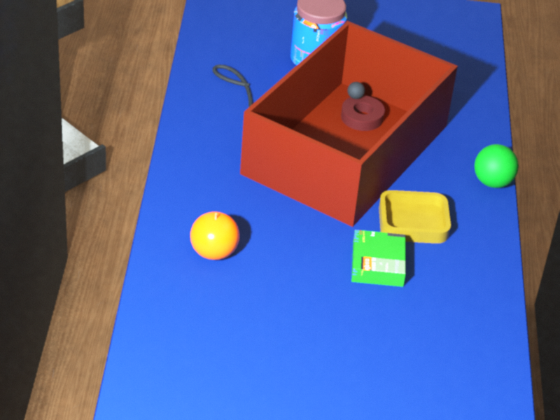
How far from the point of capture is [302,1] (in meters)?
2.316

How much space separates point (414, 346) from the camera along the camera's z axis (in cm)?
190.8

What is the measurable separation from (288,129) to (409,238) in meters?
0.237

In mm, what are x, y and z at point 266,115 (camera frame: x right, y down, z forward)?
(-21, -142, 2130)

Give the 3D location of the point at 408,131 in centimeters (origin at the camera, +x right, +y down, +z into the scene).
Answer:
(19.3, -11.8, 211.9)

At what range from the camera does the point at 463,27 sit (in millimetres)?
2493

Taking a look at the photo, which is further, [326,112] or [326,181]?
[326,112]

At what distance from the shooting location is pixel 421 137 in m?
2.187

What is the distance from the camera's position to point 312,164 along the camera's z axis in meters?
2.053

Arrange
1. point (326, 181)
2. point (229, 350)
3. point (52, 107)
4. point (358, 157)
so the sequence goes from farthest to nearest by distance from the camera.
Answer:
point (52, 107)
point (358, 157)
point (326, 181)
point (229, 350)

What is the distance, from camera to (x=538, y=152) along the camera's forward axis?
11.376 feet

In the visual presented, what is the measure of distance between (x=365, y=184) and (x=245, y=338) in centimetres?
30.9

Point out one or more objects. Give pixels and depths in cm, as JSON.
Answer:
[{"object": "ball", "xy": [496, 166], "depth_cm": 212.3}]

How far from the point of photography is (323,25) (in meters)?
2.297

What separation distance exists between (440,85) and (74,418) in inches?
41.55

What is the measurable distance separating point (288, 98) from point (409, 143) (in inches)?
7.85

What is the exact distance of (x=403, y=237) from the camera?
2.029 m

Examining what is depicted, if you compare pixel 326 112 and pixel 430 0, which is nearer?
pixel 326 112
